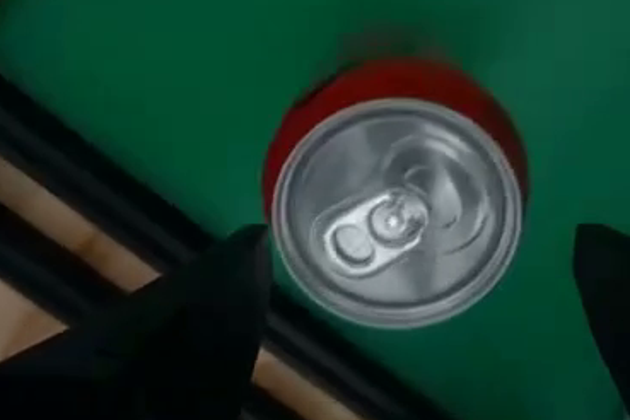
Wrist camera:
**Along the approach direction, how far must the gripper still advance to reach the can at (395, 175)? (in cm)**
1.9 centimetres

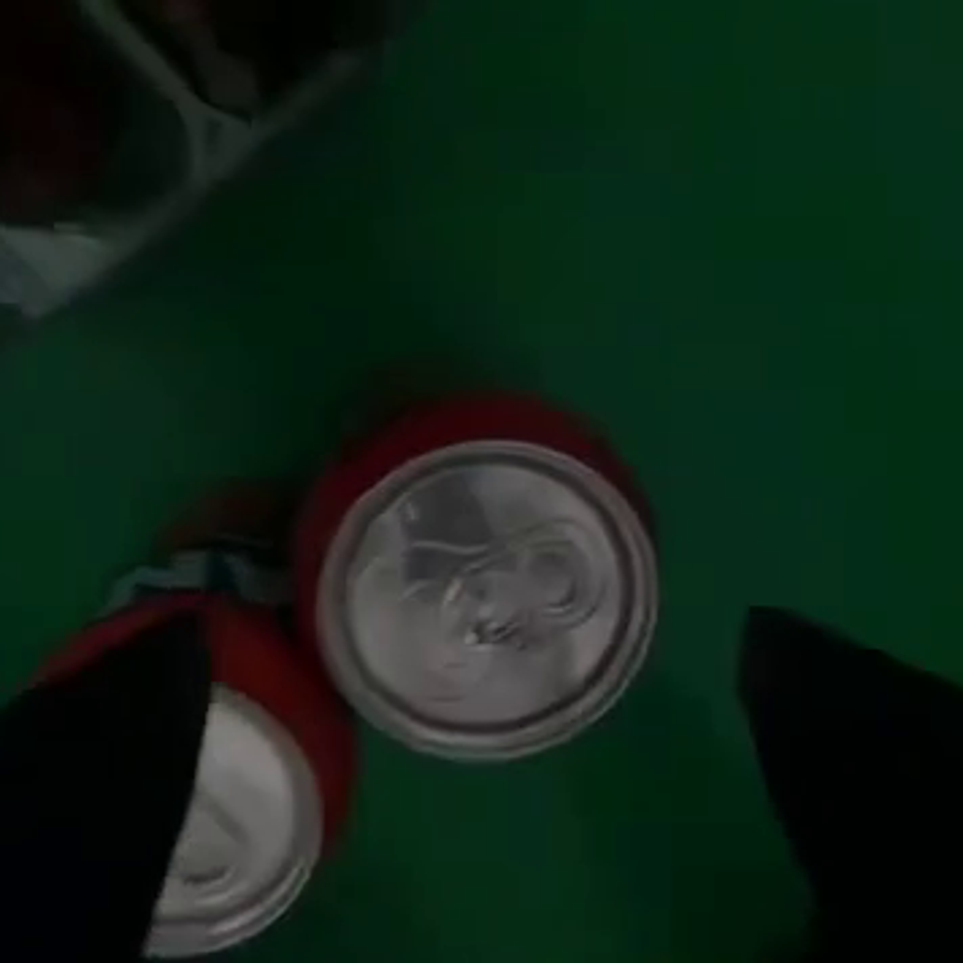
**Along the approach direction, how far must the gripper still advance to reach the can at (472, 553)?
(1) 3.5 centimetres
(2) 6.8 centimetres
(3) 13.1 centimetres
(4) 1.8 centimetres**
(1) 3.5 centimetres

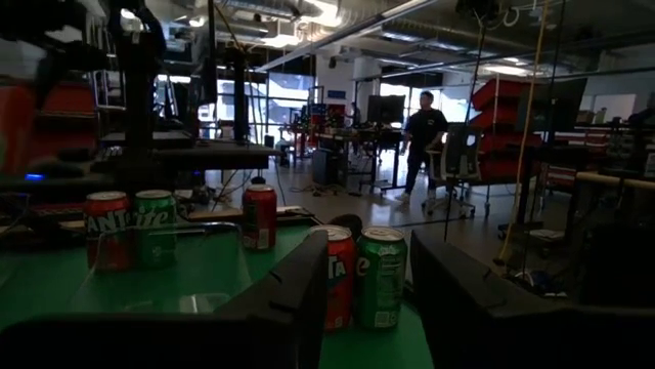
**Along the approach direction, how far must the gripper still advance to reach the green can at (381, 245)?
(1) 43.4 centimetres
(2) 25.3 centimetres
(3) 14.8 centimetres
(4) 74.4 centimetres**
(2) 25.3 centimetres

